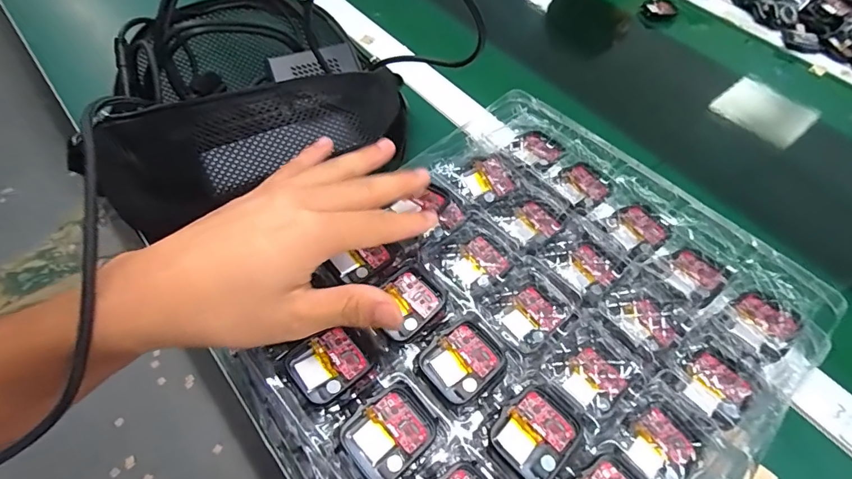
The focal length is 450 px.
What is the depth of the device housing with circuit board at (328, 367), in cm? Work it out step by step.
Opposite edges: (299, 388), (356, 343)
Real size ≈ 4.1 cm
Size in the image = sqrt((356 - 299)^2 + (388 - 343)^2) = 73 px
Distance = focal length * real size / size in the image = 450 * 4.1 / 73 = 25.3 cm
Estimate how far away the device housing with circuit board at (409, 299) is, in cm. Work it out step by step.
Opposite edges: (385, 332), (434, 288)
Real size ≈ 4.0 cm
Size in the image = sqrt((434 - 385)^2 + (332 - 288)^2) = 66 px
Distance = focal length * real size / size in the image = 450 * 4.0 / 66 = 27.3 cm
